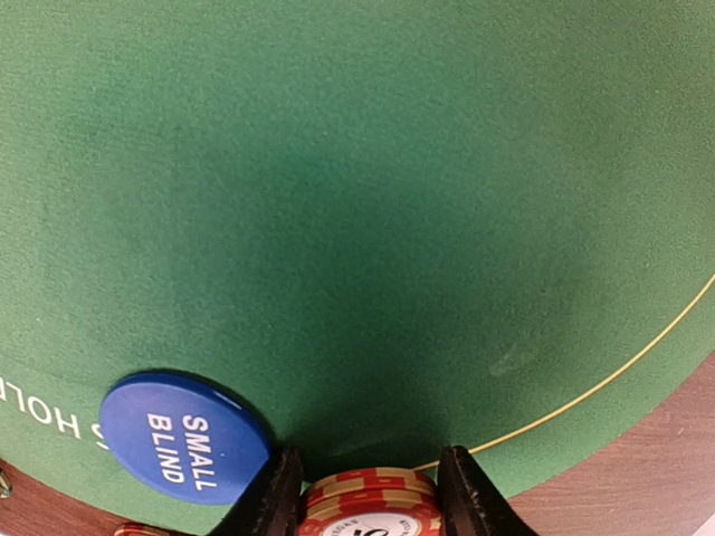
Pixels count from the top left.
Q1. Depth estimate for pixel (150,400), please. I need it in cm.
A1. 7.9cm.

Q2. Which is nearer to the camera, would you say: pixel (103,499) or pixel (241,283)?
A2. Pixel (241,283).

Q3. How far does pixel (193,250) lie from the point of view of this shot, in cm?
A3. 7.1cm.

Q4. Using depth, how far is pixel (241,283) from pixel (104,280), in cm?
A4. 3.3cm.

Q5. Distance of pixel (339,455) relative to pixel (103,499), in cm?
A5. 9.5cm.

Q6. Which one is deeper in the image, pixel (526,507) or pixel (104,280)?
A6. Pixel (526,507).

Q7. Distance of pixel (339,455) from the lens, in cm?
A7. 9.3cm.

